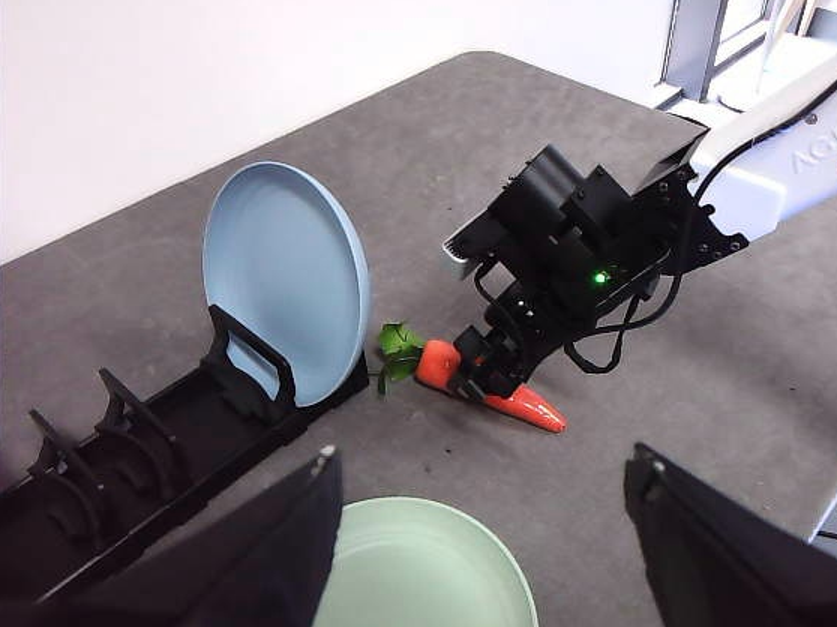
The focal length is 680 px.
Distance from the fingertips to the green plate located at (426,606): 37.0 cm.
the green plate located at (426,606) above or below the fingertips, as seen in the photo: Below.
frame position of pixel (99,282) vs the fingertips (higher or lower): Higher.
